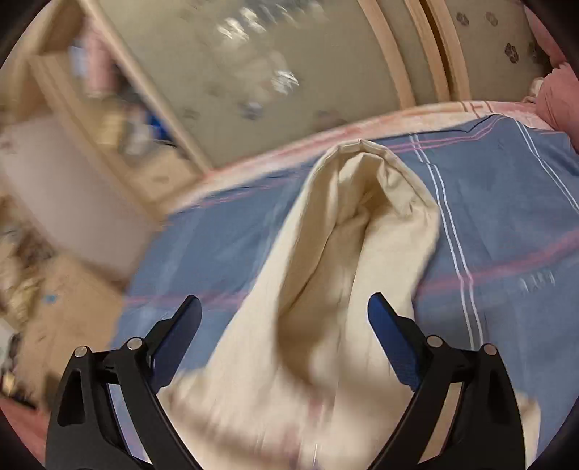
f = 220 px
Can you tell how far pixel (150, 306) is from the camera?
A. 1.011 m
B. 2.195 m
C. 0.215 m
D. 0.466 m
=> D
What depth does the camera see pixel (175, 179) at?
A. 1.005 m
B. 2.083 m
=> A
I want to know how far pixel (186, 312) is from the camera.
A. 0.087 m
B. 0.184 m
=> A
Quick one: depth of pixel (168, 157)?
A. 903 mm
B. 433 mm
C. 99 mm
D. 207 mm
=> A
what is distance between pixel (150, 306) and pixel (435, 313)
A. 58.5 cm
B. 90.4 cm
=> A
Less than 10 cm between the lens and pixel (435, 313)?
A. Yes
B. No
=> B
